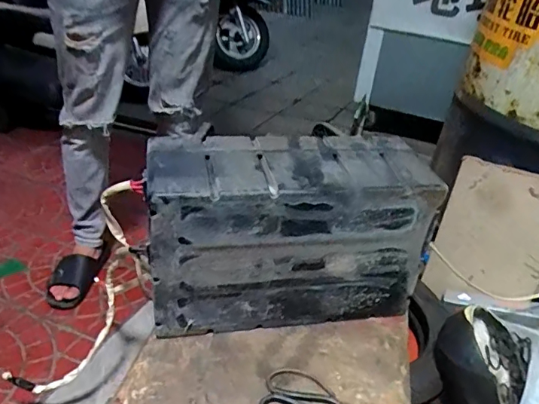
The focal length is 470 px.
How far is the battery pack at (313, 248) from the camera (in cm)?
65.8
